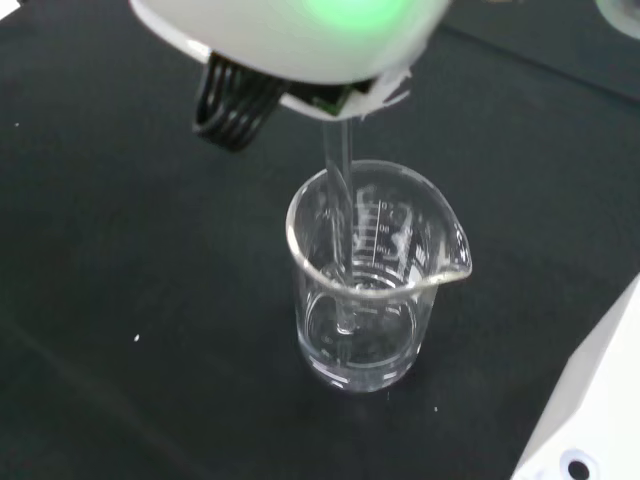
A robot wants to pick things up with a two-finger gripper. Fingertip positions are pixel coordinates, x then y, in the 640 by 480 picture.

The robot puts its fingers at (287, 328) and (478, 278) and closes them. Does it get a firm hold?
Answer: Yes

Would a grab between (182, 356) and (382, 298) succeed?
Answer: No

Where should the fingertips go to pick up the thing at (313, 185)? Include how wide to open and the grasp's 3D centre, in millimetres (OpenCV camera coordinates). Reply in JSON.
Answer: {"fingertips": [[271, 251], [479, 276]], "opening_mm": 90, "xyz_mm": [22, 10, 264]}

